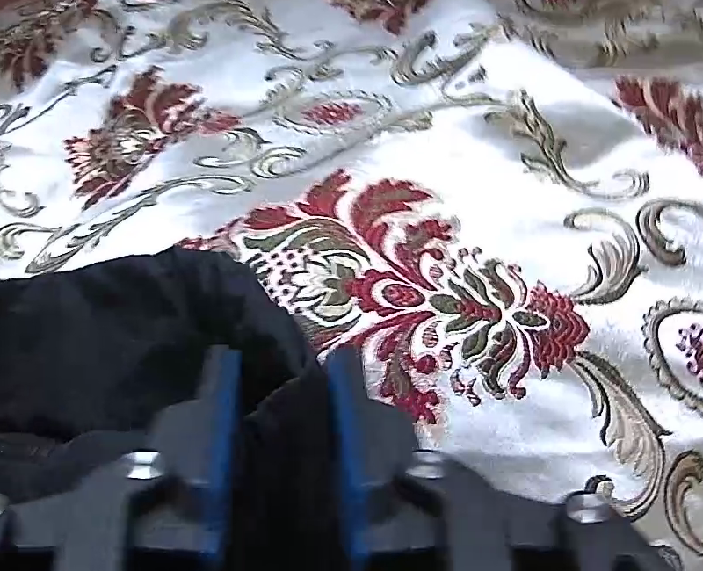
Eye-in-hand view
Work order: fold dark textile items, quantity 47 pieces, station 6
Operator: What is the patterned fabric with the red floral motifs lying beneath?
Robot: A piece of black cloth
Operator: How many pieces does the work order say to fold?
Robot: The work order says to fold 47 pieces.
Operator: Point 538,402 is how far from the camera? A rough figure will do. Tell me briefly.
Robot: 19cm, roughly.
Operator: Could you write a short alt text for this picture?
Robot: A robot gripper with blue-lined fingers reaches toward dark fabric on an ornate white, red and green floral cloth.
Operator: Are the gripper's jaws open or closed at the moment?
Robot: The gripper is open, with a gap between its two jaws.
